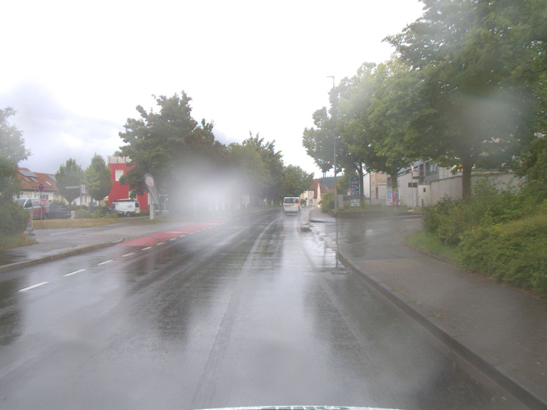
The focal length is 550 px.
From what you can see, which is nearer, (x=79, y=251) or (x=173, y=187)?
(x=79, y=251)

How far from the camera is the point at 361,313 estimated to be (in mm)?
7749

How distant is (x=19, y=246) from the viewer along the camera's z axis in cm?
1681

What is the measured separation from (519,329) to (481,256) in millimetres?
4637

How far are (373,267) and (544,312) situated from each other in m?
5.37

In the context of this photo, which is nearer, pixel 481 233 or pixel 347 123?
pixel 481 233

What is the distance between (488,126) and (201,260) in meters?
28.7

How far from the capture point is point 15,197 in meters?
16.8

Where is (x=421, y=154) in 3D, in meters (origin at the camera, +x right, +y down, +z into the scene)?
(4.88, -1.60, 18.21)

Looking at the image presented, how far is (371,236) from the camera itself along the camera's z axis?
72.0 ft

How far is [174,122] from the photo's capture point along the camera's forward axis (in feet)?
138

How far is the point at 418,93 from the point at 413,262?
5447mm

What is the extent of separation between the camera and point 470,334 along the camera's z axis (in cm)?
587

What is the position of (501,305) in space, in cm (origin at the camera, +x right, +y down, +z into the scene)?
(302, 127, 729)

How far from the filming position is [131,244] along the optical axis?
1994cm

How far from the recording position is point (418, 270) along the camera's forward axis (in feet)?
36.7

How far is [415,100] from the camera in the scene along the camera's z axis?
1592 cm

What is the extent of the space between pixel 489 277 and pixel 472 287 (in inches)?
41.6

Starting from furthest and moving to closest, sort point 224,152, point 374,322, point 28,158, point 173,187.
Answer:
point 224,152, point 173,187, point 28,158, point 374,322

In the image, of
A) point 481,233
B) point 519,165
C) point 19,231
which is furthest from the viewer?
point 19,231

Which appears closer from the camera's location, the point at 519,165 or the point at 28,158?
the point at 519,165

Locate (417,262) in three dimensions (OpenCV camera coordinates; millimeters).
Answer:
(3305, 1255, 12695)

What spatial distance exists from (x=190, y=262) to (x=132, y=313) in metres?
33.7
